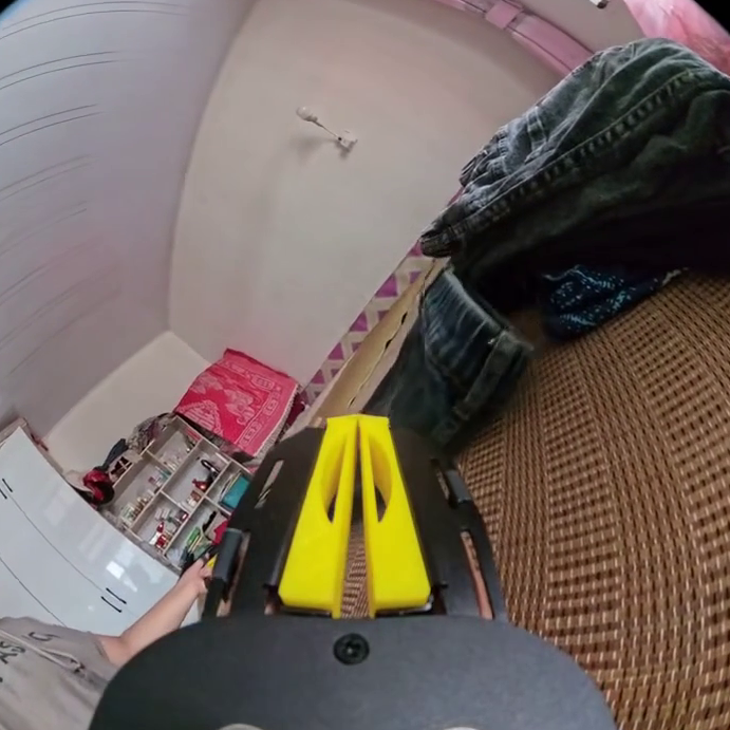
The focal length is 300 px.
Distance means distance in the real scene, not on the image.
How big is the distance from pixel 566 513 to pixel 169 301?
352.3cm

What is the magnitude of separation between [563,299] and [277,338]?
2431 millimetres

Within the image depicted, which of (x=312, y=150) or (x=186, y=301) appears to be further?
(x=186, y=301)

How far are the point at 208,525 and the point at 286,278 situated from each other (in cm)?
212.1

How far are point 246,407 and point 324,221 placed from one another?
1654 mm

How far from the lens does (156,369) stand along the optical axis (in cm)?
276.9

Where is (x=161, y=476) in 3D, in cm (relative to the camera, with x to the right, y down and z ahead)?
(-181.4, 91.6, 216.5)

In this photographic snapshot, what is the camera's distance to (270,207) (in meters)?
1.902

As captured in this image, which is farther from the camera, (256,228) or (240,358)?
(240,358)

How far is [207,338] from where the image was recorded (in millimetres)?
2907

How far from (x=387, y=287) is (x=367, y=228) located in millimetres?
398

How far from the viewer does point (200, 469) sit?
2.335 metres

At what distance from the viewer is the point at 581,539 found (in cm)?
18.2

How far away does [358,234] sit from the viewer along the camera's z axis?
182.7cm

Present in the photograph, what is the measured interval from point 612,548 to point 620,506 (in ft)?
0.121

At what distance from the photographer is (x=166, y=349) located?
294.2 centimetres

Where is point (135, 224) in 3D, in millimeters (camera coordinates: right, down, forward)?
(-1724, -1163, 1810)

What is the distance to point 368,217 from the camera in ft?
5.720

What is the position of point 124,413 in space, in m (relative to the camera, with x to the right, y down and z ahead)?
(-2.353, 0.372, 2.355)

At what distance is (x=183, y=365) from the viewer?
116.06 inches

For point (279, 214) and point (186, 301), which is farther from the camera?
point (186, 301)
